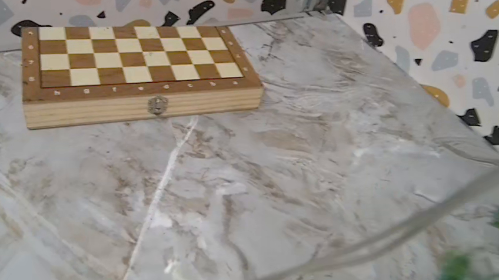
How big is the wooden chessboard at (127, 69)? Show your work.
True size ≈ 23.6 cm
Edge pixels: (22, 79), (247, 59)
Size in the image = √((247 - 22)² + (79 - 59)²) = 226 px
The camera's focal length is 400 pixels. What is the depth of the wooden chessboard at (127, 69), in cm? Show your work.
Depth = focal length × true size / size in the image = 400 × 23.6 / 226 = 41.8 cm
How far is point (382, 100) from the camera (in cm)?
52.2
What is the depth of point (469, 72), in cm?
54.4
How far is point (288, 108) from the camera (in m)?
0.468
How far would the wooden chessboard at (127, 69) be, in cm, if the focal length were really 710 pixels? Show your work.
Depth = focal length × true size / size in the image = 710 × 23.6 / 226 = 74.1 cm
